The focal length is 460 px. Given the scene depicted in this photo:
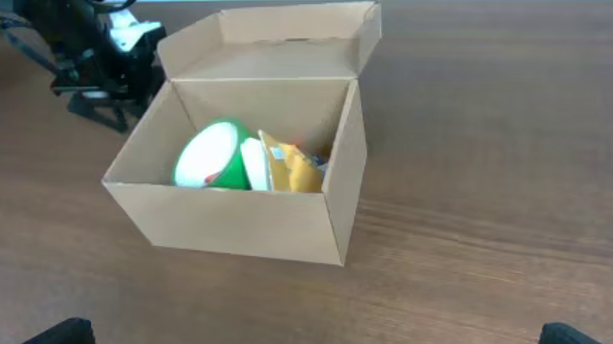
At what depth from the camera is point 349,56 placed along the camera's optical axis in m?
0.47

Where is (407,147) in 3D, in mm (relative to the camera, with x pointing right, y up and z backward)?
(106, 26, -480)

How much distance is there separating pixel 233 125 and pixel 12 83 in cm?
51.3

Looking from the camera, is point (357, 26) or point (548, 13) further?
point (548, 13)

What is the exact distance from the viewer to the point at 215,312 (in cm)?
39.4

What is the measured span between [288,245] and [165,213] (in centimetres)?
10.8

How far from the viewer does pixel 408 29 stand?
2.064ft

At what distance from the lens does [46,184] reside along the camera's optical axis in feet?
1.82

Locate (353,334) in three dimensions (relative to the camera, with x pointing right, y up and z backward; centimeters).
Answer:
(3.7, -12.7, -35.7)

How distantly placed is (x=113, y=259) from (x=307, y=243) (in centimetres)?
20.7

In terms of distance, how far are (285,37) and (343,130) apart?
22.5 cm

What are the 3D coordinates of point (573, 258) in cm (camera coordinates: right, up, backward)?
(21.5, -6.9, -36.4)

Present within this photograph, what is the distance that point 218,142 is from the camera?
1.379 feet

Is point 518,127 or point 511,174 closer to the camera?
point 511,174

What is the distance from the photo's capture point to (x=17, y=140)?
628 millimetres

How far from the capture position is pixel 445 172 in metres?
0.45

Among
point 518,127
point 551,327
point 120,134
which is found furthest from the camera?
point 120,134

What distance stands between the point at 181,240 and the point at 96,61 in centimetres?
20.0

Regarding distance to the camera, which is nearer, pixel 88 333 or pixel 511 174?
pixel 88 333

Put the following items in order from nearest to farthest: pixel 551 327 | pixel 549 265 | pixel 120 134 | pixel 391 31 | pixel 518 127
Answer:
pixel 551 327
pixel 549 265
pixel 518 127
pixel 120 134
pixel 391 31

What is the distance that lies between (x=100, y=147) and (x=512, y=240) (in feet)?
1.58

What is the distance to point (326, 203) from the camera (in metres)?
0.33

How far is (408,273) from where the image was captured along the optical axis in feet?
1.26
